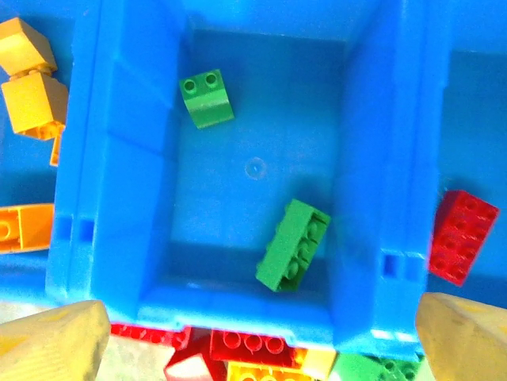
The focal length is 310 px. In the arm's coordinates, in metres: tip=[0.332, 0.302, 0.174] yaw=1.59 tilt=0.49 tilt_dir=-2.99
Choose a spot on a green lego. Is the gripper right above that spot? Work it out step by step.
Green lego: pixel (203, 90)
Going straight down, the gripper lands at: (272, 250)
Gap right in the picture ~ -0.047 m
Gap up in the picture ~ 0.116 m
Picture right, in the arm's axes = (cos(yaw), sin(yaw)) = (cos(1.59), sin(1.59)) = (-0.019, 1.000)
Picture up, in the arm's axes = (-sin(yaw), cos(yaw)) = (-1.000, -0.019)
Move = gap right * picture right + gap up * picture up = -0.047 * (-0.019, 1.000) + 0.116 * (-1.000, -0.019) = (-0.115, -0.049) m
Goal = tip + move = (0.332, 0.302) + (-0.115, -0.049) = (0.217, 0.253) m
Distance to move = sqrt((-0.115)**2 + (-0.049)**2) = 0.125 m
Lined up (within 0.02 m)? 0.125 >= 0.02, so no
